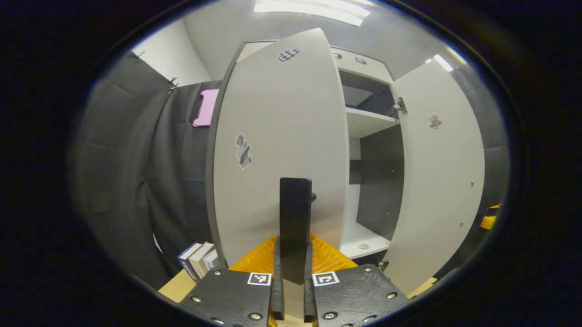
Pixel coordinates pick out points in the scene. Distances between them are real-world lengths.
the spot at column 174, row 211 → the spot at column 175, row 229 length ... 33 millimetres
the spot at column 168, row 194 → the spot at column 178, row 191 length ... 20 millimetres
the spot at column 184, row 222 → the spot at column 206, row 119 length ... 163 millimetres
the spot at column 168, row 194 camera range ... 146 millimetres
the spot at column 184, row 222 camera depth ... 147 millimetres
